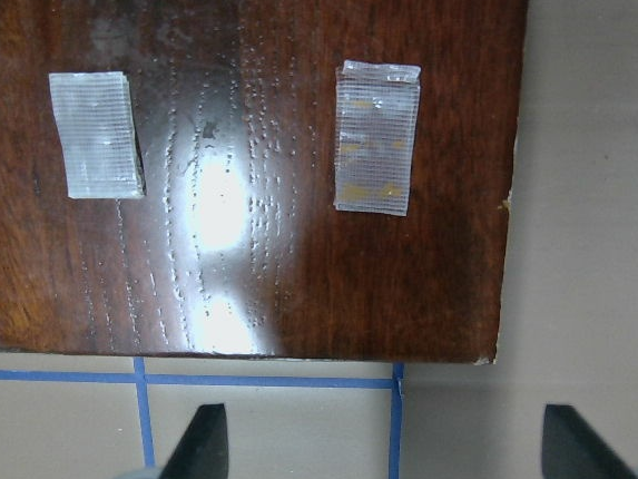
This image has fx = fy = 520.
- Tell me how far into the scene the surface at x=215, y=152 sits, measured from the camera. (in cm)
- 21.6cm
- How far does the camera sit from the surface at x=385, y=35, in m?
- 0.202m
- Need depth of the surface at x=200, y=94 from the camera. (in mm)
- 211mm
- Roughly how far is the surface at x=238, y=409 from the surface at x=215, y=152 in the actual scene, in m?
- 0.325m
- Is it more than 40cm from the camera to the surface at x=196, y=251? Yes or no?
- no
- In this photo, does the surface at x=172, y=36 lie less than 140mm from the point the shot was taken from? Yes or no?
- no
